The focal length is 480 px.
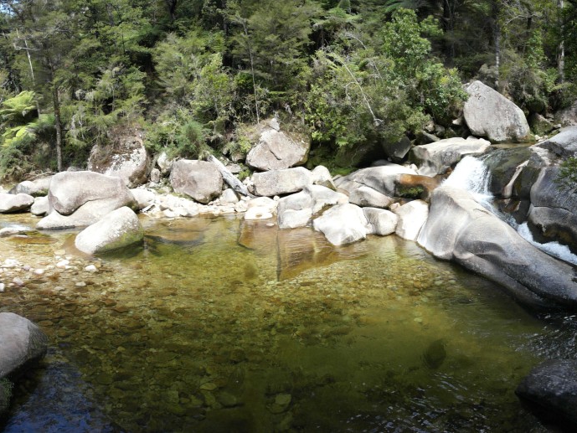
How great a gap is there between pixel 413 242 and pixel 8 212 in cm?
1377

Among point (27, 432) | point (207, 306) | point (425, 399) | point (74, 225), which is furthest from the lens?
point (74, 225)

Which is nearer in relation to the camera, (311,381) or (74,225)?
(311,381)

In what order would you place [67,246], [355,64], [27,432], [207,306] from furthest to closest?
[355,64] → [67,246] → [207,306] → [27,432]

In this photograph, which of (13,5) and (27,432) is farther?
(13,5)

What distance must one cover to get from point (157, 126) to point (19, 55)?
8.66 m

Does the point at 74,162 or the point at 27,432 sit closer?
the point at 27,432

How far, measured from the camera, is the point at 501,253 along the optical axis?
8.82 meters

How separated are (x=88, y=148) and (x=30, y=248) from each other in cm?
1430

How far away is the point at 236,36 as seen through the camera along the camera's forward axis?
21.7 meters

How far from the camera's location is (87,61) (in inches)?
946

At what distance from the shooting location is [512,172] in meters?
12.6

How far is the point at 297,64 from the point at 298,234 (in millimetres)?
11594

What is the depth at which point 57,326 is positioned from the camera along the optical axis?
267 inches

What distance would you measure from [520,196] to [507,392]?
301 inches

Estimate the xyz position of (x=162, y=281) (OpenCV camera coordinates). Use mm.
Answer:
(-2397, 1234, 8962)

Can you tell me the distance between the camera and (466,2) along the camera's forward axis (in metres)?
23.7

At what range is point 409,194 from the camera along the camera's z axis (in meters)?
14.6

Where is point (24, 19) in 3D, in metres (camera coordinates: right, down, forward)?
(-12.77, -9.52, 22.49)

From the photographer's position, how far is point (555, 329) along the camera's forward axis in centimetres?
685

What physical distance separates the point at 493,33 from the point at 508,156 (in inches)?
531

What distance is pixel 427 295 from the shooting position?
8283mm

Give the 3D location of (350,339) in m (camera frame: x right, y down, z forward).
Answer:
(0.82, 1.66, 6.60)
